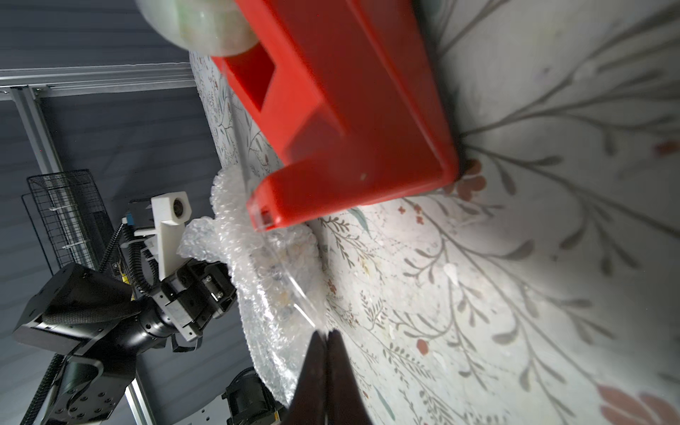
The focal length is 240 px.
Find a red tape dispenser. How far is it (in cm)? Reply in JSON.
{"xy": [334, 87], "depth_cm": 6.4}
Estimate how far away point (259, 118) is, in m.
0.10
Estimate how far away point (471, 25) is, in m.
0.07
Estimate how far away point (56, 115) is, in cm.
59.0
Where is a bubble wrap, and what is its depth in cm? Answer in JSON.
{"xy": [272, 261], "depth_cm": 17.5}
